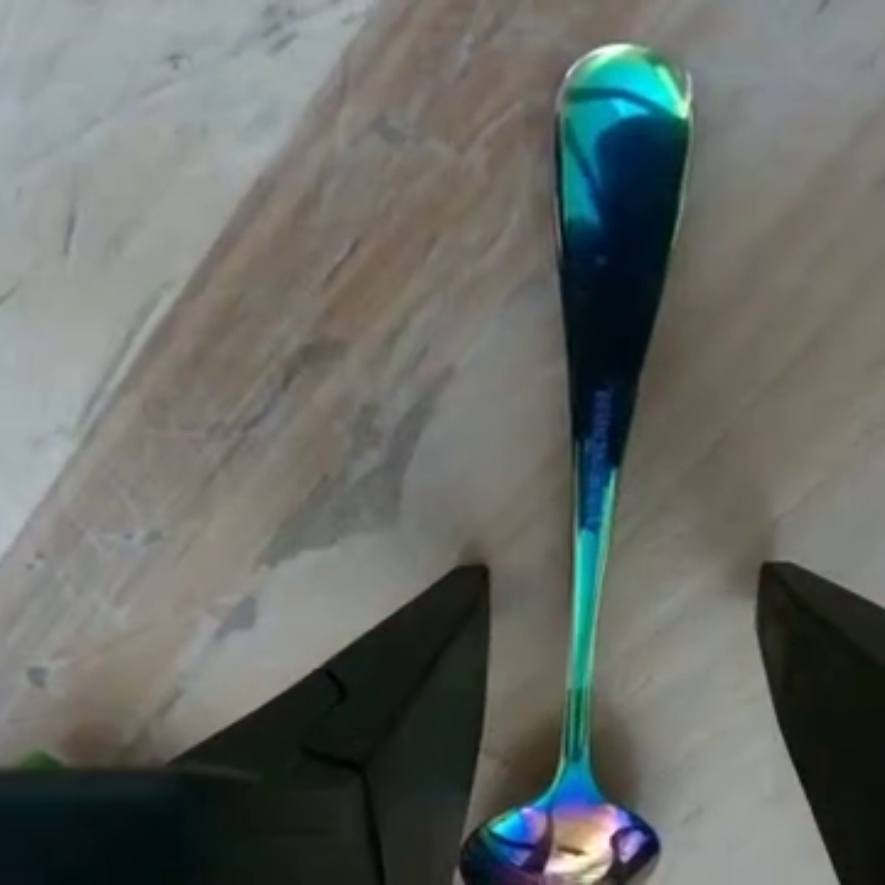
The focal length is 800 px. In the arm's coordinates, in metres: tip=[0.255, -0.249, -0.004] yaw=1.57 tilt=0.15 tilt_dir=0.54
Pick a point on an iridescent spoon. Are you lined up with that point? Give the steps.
Iridescent spoon: at (588, 421)
Spot straight below the gripper: (615, 586)
Gap right in the picture ≈ -0.004 m
Gap up in the picture ≈ 0.026 m
Picture right, in the arm's axes = (cos(yaw), sin(yaw)) = (cos(1.57), sin(1.57)) = (0.001, 1.000)
Picture up, in the arm's axes = (-sin(yaw), cos(yaw)) = (-1.000, 0.001)
Move = gap right × picture right + gap up × picture up = -0.004 × (0.001, 1.000) + 0.026 × (-1.000, 0.001) = (-0.026, -0.004) m
New position = tip + move = (0.255, -0.249) + (-0.026, -0.004) = (0.229, -0.253) m
Distance to move = √((-0.026)² + (-0.004)²) = 0.026 m
Lined up (within 0.02 m)? 0.026 ≥ 0.02, so no
